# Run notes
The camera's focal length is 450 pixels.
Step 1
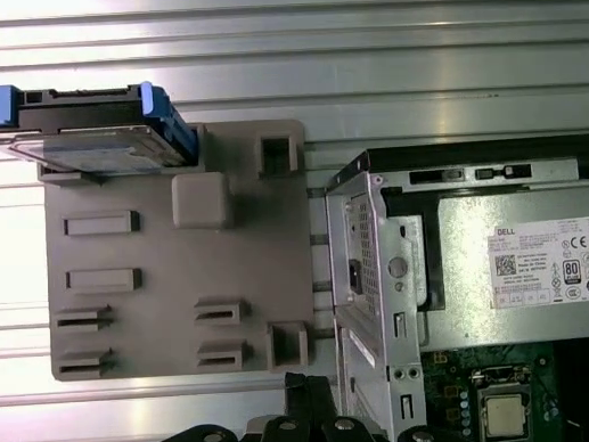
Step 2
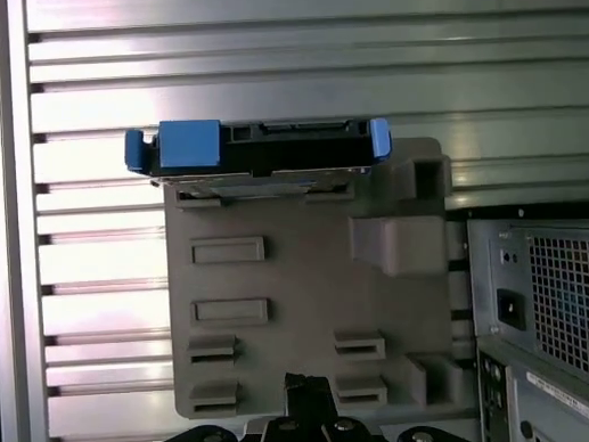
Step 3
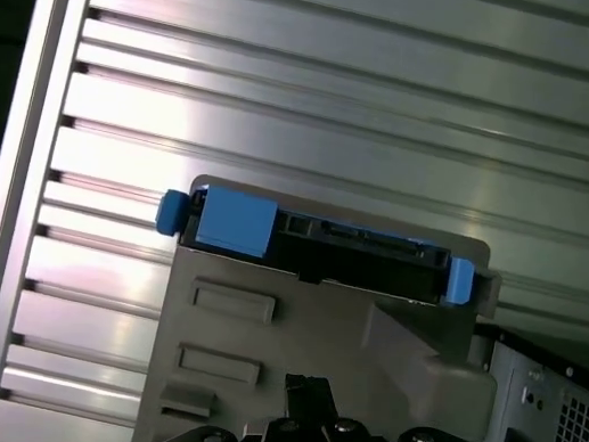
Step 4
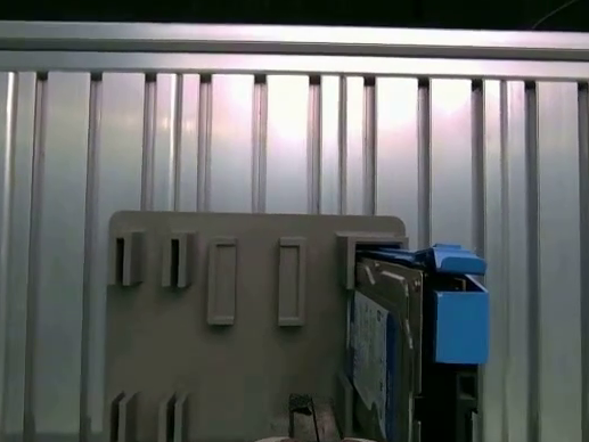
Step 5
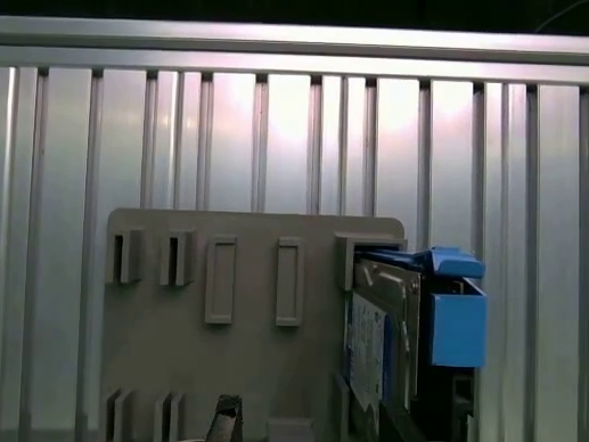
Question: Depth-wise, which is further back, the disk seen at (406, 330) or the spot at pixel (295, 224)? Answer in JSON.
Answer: {"estimate": "spot at pixel (295, 224)"}

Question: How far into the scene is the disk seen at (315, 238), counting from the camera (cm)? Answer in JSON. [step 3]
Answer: {"estimate_cm": 16.9}

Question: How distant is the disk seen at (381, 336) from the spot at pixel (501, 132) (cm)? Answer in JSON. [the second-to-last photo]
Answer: {"estimate_cm": 20.0}

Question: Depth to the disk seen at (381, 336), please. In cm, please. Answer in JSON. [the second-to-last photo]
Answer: {"estimate_cm": 21.8}

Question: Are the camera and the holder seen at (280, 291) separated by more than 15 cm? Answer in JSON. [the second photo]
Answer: {"estimate": true}

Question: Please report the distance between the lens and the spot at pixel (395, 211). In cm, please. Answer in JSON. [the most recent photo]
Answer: {"estimate_cm": 32.6}

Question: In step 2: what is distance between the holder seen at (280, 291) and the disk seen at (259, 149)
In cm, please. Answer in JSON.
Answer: {"estimate_cm": 17.0}

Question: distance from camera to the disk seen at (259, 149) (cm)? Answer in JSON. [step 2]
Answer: {"estimate_cm": 20.0}

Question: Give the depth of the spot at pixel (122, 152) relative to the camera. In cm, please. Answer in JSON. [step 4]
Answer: {"estimate_cm": 31.8}

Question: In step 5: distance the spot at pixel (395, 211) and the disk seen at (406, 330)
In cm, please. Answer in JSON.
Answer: {"estimate_cm": 15.8}

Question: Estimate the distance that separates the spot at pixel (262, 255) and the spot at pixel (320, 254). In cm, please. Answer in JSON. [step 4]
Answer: {"estimate_cm": 4.0}

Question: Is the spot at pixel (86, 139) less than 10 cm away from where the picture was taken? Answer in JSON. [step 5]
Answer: {"estimate": false}

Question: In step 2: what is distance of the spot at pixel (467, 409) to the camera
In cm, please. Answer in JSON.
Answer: {"estimate_cm": 36.3}

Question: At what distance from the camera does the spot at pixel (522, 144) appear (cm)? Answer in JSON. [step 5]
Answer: {"estimate_cm": 33.2}

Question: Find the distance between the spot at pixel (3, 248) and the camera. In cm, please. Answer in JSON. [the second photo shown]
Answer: {"estimate_cm": 34.2}

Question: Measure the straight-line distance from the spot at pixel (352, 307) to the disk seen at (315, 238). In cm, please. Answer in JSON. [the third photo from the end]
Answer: {"estimate_cm": 16.2}

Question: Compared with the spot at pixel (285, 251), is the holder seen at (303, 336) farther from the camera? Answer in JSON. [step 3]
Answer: {"estimate": true}

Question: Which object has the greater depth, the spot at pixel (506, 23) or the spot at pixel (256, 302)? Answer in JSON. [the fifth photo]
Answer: {"estimate": "spot at pixel (506, 23)"}

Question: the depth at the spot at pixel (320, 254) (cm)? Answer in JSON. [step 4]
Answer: {"estimate_cm": 31.4}

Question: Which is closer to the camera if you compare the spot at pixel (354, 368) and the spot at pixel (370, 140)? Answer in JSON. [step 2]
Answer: {"estimate": "spot at pixel (370, 140)"}

